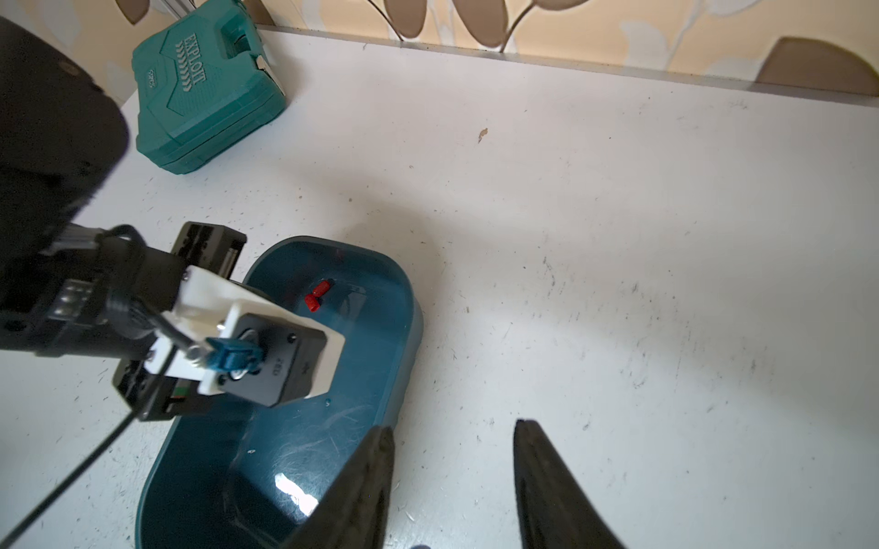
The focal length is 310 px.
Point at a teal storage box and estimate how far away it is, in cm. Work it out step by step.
Pixel: (208, 88)
Opposite edges: (138, 125), (262, 46)
Size in pixels = sqrt((262 - 138)^2 + (125 - 46)^2) = 147 px
Physical size ≈ 19.4 cm
Distance = focal length * physical size / size in pixels = 310 * 19.4 / 147 = 40.9 cm
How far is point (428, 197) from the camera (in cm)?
34.0
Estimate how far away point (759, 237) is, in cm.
25.6
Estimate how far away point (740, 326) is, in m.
0.237
